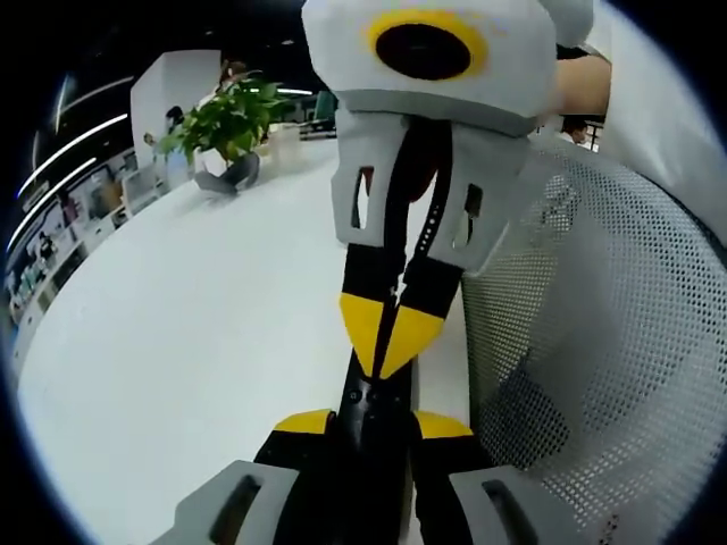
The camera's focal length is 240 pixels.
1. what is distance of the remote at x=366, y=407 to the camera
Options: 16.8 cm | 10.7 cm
10.7 cm
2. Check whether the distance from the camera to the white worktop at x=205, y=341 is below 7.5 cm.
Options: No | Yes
No
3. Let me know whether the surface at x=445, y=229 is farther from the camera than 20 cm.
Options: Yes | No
No
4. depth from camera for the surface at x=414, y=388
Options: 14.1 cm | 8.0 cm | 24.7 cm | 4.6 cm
14.1 cm
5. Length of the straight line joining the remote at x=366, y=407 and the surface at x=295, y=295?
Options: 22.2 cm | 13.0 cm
13.0 cm
